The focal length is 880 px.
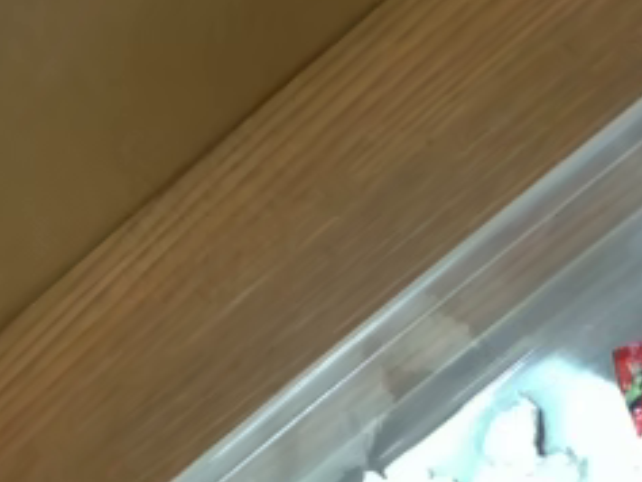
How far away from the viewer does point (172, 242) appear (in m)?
0.46

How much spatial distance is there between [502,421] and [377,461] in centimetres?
5.7

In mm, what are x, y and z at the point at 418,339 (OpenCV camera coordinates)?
(35, 36, 323)

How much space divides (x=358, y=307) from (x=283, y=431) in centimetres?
12.1

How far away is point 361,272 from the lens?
16.29 inches

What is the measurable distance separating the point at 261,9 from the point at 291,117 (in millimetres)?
62

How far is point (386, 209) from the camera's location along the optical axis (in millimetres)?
420

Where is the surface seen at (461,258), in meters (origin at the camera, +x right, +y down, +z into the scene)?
(0.045, 0.006, 0.283)

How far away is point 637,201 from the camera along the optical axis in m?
0.34

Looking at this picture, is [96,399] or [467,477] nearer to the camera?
[467,477]

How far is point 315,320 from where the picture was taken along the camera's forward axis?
1.359 ft

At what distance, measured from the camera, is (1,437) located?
0.46 meters

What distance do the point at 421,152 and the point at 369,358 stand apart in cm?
15.7

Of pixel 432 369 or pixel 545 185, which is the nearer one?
pixel 545 185

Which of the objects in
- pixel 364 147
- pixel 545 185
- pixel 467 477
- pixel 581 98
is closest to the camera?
pixel 545 185

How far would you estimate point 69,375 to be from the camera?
0.46 m

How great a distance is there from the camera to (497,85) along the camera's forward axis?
1.380ft

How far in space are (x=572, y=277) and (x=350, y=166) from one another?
0.13 m

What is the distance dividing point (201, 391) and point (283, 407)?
0.469 ft

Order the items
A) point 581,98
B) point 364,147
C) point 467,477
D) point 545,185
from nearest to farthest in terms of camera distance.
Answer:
1. point 545,185
2. point 467,477
3. point 581,98
4. point 364,147

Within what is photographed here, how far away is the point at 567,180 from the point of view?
28.0 centimetres

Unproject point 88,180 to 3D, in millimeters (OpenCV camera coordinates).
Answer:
(-117, -30, 439)

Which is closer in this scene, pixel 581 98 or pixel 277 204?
pixel 581 98
